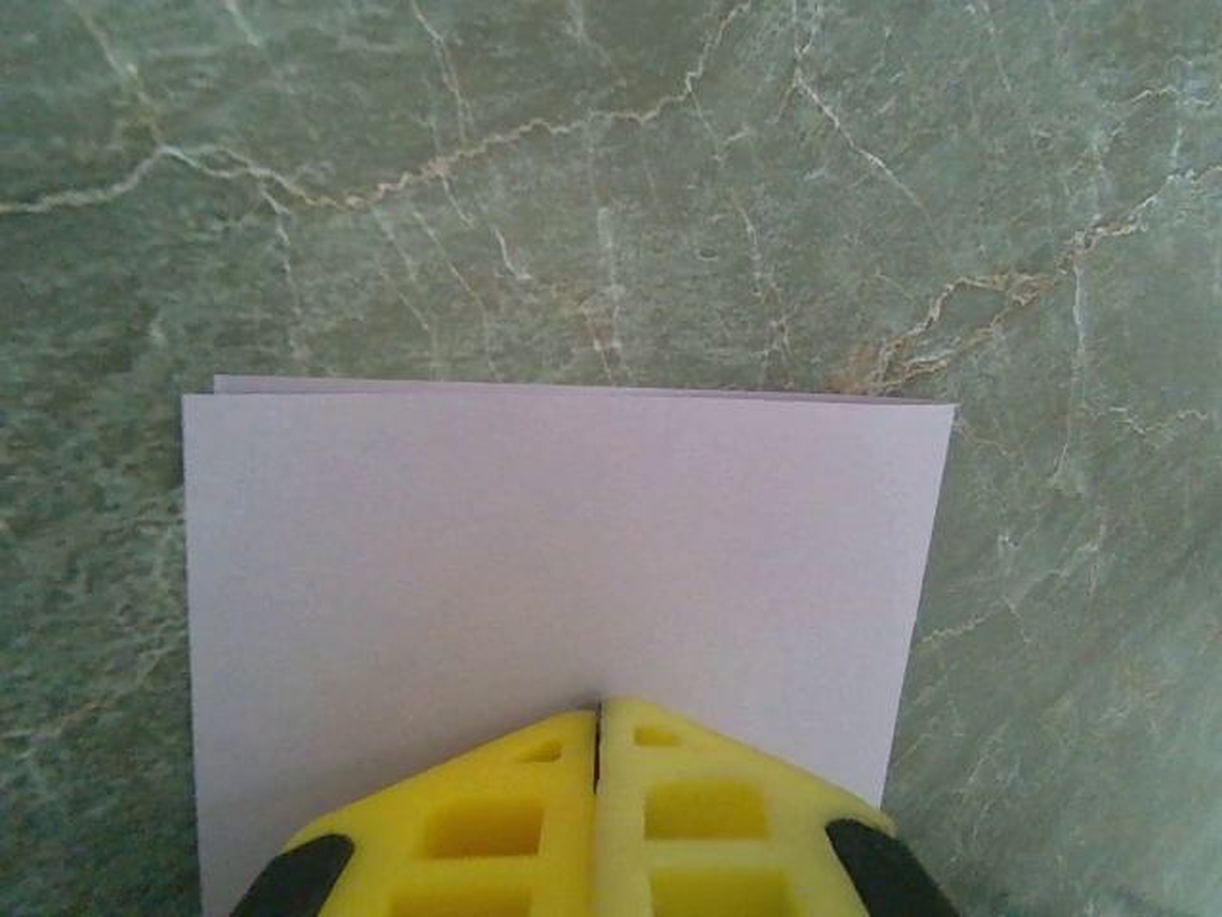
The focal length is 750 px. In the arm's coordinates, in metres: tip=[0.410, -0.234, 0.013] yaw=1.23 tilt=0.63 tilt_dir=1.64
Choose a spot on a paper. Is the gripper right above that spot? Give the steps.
Paper: at (430, 568)
Where the gripper would land: (611, 738)
Error right in the image ≈ -0.021 m
Error up in the image ≈ 0.027 m
Image right, in the arm's axes = (cos(yaw), sin(yaw)) = (cos(1.23), sin(1.23)) = (0.334, 0.942)
Image up, in the arm's axes = (-sin(yaw), cos(yaw)) = (-0.942, 0.334)
Move = error right × image right + error up × image up = -0.021 × (0.334, 0.942) + 0.027 × (-0.942, 0.334) = (-0.032, -0.011) m
Target = tip + move = (0.410, -0.234) + (-0.032, -0.011) = (0.378, -0.245) m
Length of the move = √((-0.032)² + (-0.011)²) = 0.034 m
Lined up (within 0.02 m)? 0.034 ≥ 0.02, so no
